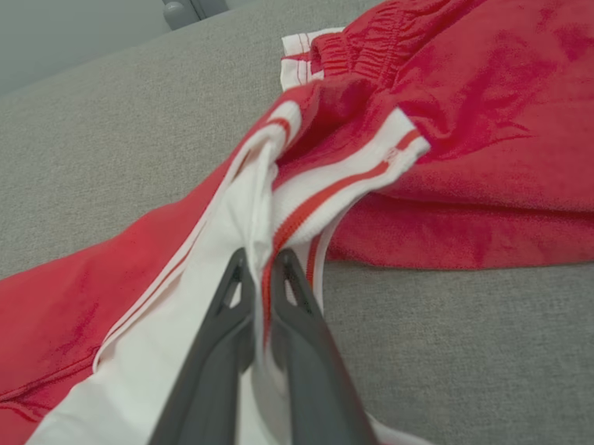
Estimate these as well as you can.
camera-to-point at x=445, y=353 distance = 167 millimetres
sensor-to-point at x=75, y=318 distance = 195 millimetres
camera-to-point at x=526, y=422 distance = 153 millimetres
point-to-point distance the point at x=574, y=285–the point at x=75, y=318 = 236 millimetres
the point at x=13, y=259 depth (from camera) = 247 millimetres
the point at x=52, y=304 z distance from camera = 200 millimetres
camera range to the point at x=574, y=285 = 169 millimetres
